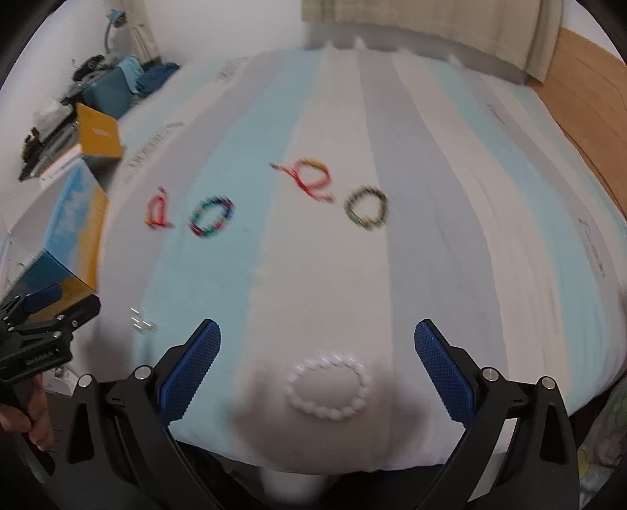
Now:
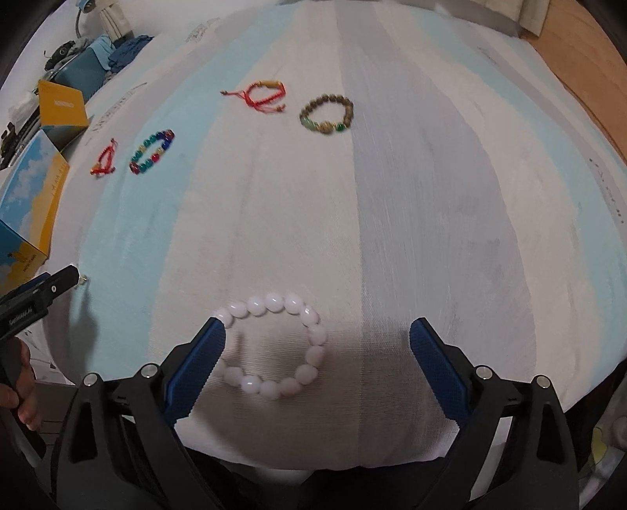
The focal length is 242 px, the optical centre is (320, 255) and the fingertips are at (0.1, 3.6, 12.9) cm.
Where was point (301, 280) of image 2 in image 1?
[354, 343]
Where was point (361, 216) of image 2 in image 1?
[393, 300]
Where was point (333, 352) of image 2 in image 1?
[375, 390]
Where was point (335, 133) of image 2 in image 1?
[374, 229]
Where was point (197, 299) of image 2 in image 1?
[276, 355]
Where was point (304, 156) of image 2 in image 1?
[352, 248]
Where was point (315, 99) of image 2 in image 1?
[356, 190]
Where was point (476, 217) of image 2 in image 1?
[472, 297]
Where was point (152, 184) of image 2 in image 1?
[217, 250]
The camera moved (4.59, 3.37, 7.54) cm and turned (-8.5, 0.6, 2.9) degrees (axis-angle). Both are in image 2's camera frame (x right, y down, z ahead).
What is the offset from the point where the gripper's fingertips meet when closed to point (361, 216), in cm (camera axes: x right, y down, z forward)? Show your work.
In image 1: (393, 300)
Lens distortion: small
Without the rotation = (393, 300) rotated by (8.5, -0.6, -2.9) degrees = (390, 260)
Parallax in y = 260 - 216 = 44 px
Pixels from centre = 260 - 255 = 5 px
Depth = (focal length × move down - pixels from centre × move ahead) / parallax = (242 × 3.37 - 5 × 7.54) / 44 = (815.54 - 37.7) / 44 = 777.84 / 44 = 17.7 cm
Right of the camera = (x - centre x) × depth / focal length = (361 - 320) × 17.7 / 242 = 3.0 cm
Down from the camera = (y - centre y) × depth / focal length = (216 - 255) × 17.7 / 242 = -2.9 cm
Offset = (right, down, depth) - fingertips = (3.0, -2.9, 17.7) - (0.1, 3.6, 12.9) = (2.9, -6.5, 4.8) cm
Between the fingers? no
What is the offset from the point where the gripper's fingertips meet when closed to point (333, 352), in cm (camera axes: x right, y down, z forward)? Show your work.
In image 1: (375, 390)
Lens distortion: too large to triangulate
Depth ≈ 13.6 cm
Right of the camera ≈ 0.8 cm
Down from the camera ≈ 5.8 cm
Offset = (right, down, depth) - fingertips = (0.8, 5.8, 13.6) - (0.1, 3.6, 12.9) = (0.7, 2.2, 0.7) cm
Between the fingers? no
